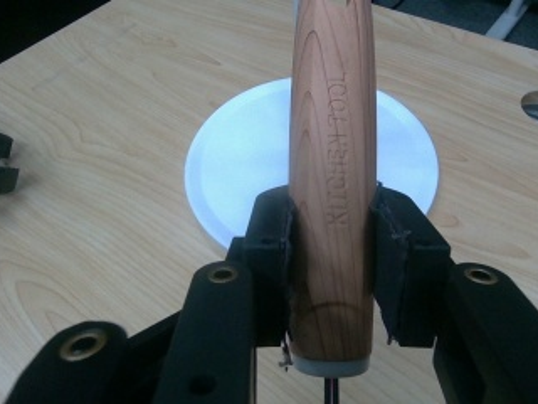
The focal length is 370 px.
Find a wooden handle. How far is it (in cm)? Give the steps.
Location: (332, 130)
Edges: (290, 188), (374, 188)
Size in pixels = 374 - 290 = 84 px
Actual size ≈ 2.2 cm
Depth = focal length * actual size / size in pixels = 370 * 2.2 / 84 = 9.7 cm
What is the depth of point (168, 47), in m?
0.43
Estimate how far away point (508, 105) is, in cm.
34.5
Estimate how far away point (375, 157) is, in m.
0.10
